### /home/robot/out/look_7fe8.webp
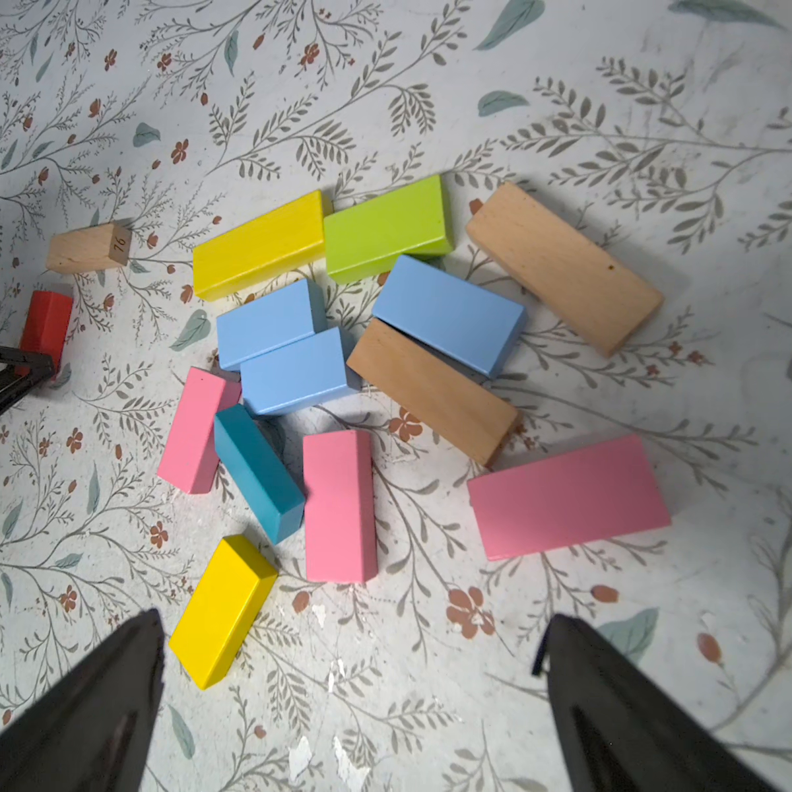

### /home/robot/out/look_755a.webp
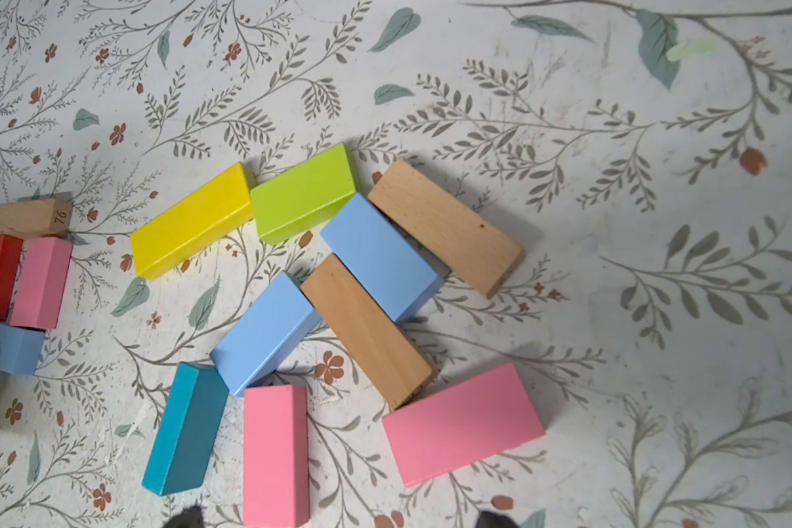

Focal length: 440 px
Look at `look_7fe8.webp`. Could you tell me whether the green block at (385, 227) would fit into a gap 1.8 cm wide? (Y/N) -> N
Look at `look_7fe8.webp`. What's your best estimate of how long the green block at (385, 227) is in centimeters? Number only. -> 6.1
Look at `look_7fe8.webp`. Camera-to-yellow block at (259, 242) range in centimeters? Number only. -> 24.2
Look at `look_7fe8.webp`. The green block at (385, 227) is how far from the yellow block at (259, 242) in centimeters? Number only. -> 7.5
